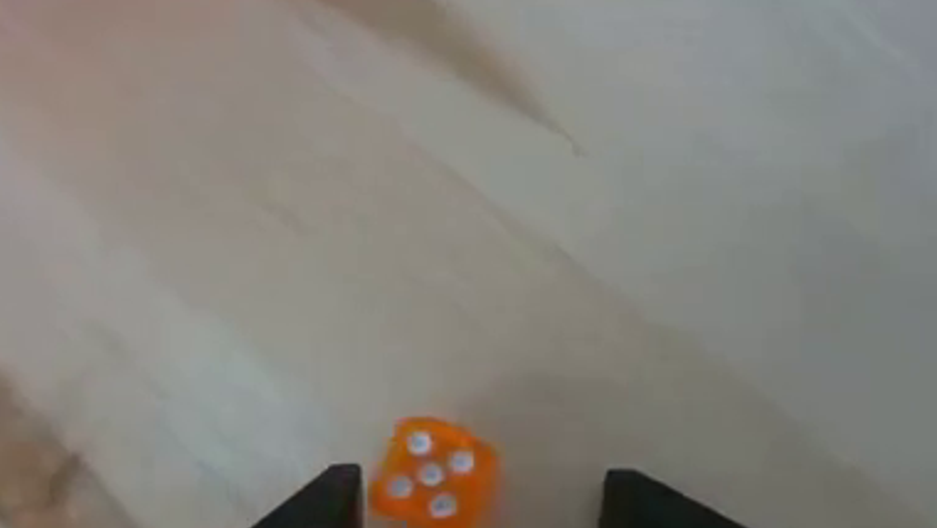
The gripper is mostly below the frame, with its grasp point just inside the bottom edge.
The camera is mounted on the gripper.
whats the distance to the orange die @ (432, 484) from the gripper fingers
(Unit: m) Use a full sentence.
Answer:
The separation between the fingertips and the orange die @ (432, 484) measures 0.009 metres.
